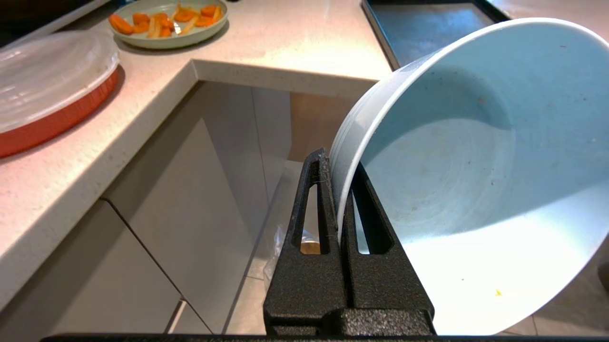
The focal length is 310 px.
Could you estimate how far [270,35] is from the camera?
53.8cm

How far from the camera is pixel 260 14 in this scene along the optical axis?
0.600 meters

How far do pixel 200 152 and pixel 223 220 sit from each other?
224 millimetres

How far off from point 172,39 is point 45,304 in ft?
1.253

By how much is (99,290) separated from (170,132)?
0.241 m

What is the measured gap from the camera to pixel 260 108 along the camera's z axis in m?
0.897

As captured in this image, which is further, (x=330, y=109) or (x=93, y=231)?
(x=330, y=109)

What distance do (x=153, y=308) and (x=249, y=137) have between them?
473 mm

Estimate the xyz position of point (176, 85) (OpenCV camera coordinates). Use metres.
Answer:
(-0.190, -0.133, 0.452)

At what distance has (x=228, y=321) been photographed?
98.7 cm

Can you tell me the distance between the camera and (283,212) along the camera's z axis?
1.262m

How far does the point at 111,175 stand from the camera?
35.5 centimetres

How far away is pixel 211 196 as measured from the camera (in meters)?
0.674

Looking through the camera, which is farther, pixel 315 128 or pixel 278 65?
pixel 315 128

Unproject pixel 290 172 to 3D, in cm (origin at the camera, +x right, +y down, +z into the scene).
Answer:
(-7.0, -1.3, 141.0)

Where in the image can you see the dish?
[456,190]

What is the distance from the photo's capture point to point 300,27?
56.2cm

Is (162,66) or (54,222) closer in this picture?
(54,222)
